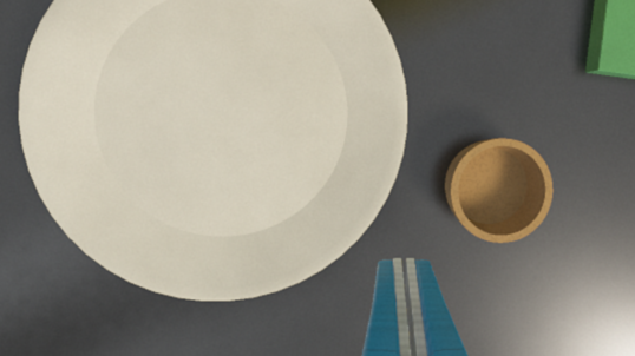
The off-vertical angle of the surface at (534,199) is 5°.
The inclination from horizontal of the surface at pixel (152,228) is 20°.
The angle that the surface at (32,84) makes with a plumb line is 70°.
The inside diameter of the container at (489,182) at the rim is 0.043 m.
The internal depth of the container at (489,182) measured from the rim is 0.019 m.
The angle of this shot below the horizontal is 83°.
